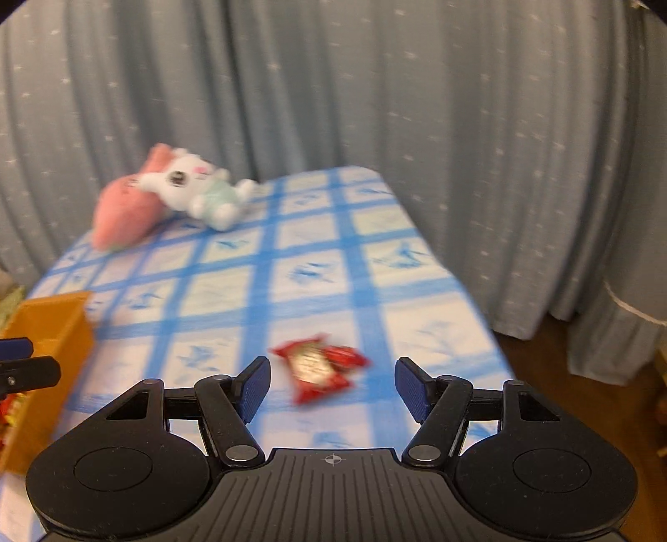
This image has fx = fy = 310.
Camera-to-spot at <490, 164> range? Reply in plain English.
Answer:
I'd say 792 millimeters.
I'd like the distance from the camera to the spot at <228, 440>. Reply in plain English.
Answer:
About 60 millimeters.
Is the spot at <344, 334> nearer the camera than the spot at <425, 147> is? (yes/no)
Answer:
Yes
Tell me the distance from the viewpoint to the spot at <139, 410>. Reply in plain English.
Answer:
71 millimeters or so.
